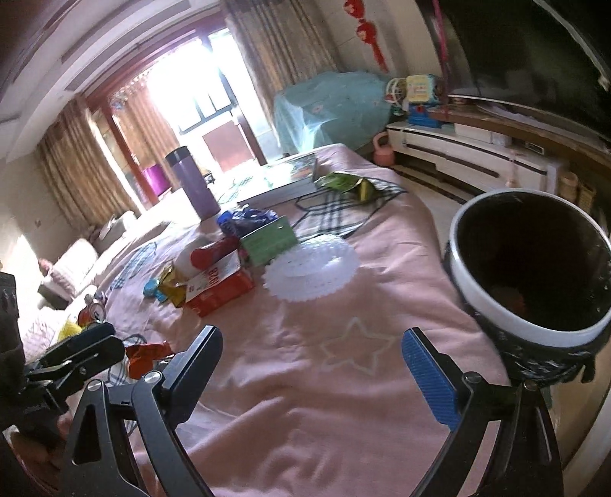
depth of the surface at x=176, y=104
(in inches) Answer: approx. 105.0 in
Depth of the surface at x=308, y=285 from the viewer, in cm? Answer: approx. 21.5 cm
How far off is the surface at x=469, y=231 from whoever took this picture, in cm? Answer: approx. 20.6 cm
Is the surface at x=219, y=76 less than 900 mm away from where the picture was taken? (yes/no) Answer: no
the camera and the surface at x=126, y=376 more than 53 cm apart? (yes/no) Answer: no
